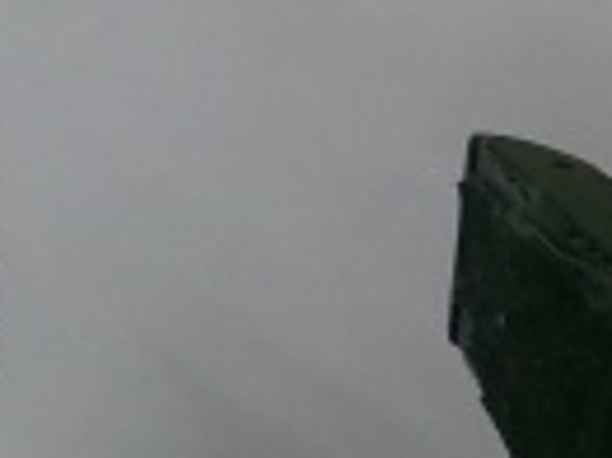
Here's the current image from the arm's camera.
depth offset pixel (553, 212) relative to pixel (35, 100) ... -10.2 centimetres
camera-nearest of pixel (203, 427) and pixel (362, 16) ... pixel (203, 427)
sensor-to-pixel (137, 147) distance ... 18.3 centimetres
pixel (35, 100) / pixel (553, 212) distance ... 12.7 centimetres
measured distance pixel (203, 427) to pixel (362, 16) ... 8.9 centimetres
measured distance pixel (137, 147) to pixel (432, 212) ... 5.3 centimetres
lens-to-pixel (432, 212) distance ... 17.7 centimetres
